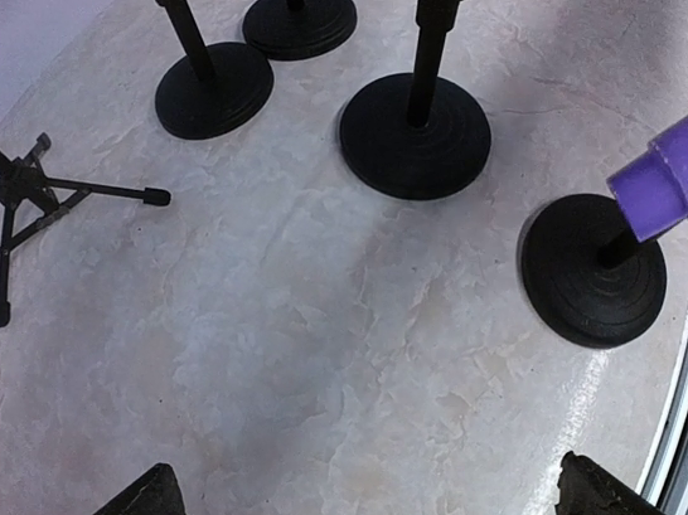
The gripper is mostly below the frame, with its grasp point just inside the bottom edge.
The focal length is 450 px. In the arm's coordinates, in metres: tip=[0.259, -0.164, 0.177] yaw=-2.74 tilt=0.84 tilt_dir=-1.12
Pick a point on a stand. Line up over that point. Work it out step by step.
Stand: at (217, 87)
Where the gripper would land: (387, 459)
Error right in the picture ≈ -0.131 m
Error up in the picture ≈ 0.285 m
Picture right, in the arm's axes = (cos(yaw), sin(yaw)) = (cos(-2.74), sin(-2.74)) = (-0.920, -0.391)
Picture up, in the arm's axes = (-sin(yaw), cos(yaw)) = (0.391, -0.920)
Move = error right × picture right + error up × picture up = -0.131 × (-0.920, -0.391) + 0.285 × (0.391, -0.920) = (0.232, -0.211) m
New position = tip + move = (0.259, -0.164) + (0.232, -0.211) = (0.491, -0.375) m
Distance to move = √(0.232² + (-0.211)²) = 0.314 m
Lined up before moving (within 0.02 m)? 0.314 ≥ 0.02, so no
